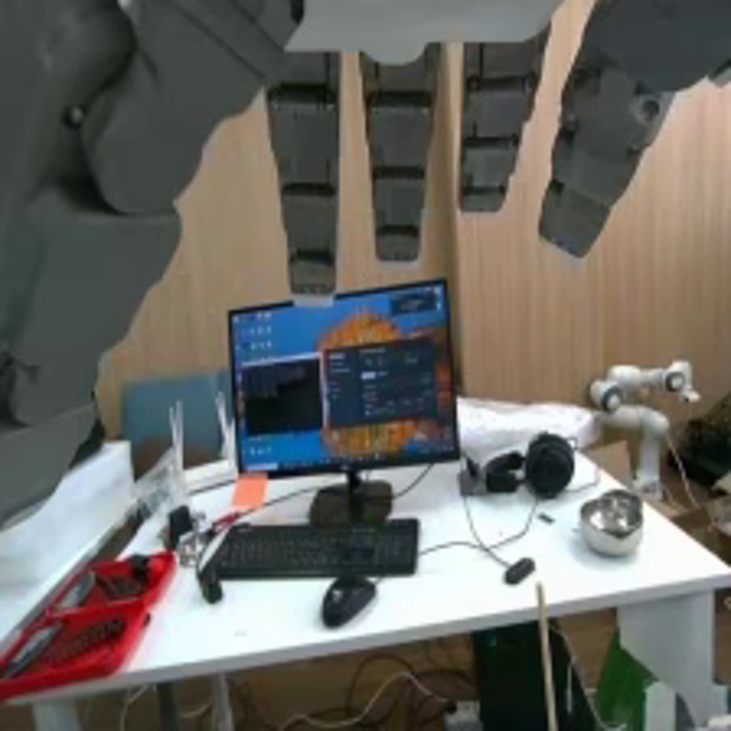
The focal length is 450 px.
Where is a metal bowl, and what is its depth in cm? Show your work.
Pixel: (611, 520)
Opposite edges: (611, 491), (611, 553)
Span in pixels = 553 - 491 = 62 px
Real span ~ 11.7 cm
Depth = focal length * real span / span in pixels = 450 * 11.7 / 62 = 84.9 cm
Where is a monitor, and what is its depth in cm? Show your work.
Pixel: (354, 383)
Opposite edges: (237, 407), (452, 393)
Span in pixels = sqrt((452 - 237)**2 + (407 - 393)**2) = 215 px
Real span ~ 53.0 cm
Depth = focal length * real span / span in pixels = 450 * 53.0 / 215 = 110.9 cm
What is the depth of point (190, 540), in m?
1.048
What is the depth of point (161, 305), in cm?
267.7
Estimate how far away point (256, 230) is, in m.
2.667
